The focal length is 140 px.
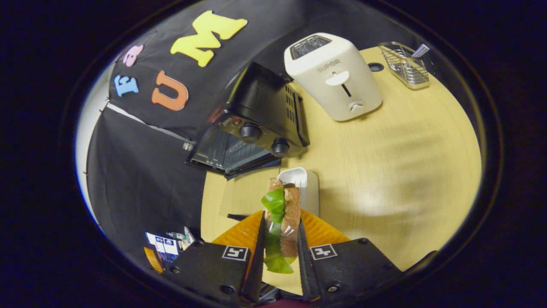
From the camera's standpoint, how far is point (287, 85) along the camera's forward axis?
338 millimetres

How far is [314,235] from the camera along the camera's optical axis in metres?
0.086

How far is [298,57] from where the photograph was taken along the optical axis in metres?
0.175

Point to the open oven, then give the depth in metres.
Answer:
(256, 128), 0.215 metres

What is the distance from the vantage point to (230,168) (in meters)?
0.457

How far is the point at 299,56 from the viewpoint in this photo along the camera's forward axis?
0.174 meters

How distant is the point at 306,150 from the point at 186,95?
78.2cm

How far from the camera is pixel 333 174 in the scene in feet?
0.781

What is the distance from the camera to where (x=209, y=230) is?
56.2cm

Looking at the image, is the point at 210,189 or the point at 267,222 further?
the point at 210,189

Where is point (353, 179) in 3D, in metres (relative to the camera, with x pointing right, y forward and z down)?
(0.133, 0.207, 0.045)

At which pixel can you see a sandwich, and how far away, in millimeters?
[282, 214], 112 millimeters

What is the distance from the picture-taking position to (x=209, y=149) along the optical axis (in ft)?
1.475

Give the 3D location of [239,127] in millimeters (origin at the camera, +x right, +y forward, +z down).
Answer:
(-58, 212, -55)

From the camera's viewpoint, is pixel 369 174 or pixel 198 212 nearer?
pixel 369 174

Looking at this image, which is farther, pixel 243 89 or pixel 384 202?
pixel 243 89

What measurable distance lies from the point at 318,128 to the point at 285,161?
0.124 meters

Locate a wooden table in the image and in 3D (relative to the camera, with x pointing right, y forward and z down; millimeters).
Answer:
[384, 141], at (192, 182, -31)

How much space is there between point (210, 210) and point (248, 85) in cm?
67.8

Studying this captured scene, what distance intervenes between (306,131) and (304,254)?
1.009 feet
